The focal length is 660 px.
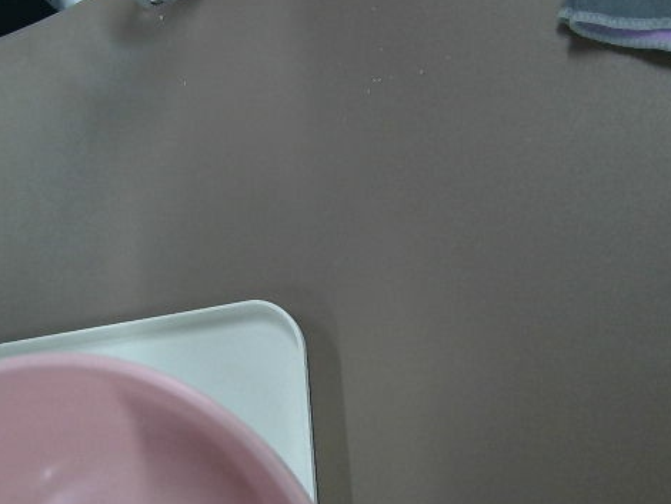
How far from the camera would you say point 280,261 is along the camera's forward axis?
0.41 metres

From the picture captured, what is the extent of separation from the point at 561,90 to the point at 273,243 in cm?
18.6

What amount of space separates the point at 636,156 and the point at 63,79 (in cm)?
41.9

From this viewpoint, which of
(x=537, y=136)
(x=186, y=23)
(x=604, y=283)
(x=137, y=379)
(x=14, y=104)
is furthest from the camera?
(x=14, y=104)

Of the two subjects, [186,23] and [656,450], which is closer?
[656,450]

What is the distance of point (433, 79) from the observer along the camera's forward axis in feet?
1.30

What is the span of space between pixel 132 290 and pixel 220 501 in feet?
0.95

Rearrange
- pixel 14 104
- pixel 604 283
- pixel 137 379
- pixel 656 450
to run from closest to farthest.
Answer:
pixel 137 379
pixel 656 450
pixel 604 283
pixel 14 104

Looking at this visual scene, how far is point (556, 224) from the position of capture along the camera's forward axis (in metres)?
0.35

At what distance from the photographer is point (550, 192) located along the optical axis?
0.36 m

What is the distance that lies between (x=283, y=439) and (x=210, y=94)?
240mm

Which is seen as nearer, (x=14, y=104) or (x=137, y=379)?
(x=137, y=379)

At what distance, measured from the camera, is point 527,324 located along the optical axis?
1.136 feet

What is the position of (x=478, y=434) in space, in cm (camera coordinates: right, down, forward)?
(7.4, 9.4, 34.3)

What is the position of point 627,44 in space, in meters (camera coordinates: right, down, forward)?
(0.150, -0.106, 0.354)

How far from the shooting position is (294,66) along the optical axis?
438mm

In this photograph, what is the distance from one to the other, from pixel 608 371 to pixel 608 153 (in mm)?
111

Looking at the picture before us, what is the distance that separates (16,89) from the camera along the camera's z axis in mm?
542

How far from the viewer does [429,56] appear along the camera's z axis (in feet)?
1.32

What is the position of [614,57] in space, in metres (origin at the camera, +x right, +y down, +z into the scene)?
(0.146, -0.102, 0.360)

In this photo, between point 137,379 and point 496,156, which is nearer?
point 137,379

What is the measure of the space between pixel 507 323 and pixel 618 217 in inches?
2.98

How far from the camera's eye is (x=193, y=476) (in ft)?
0.61
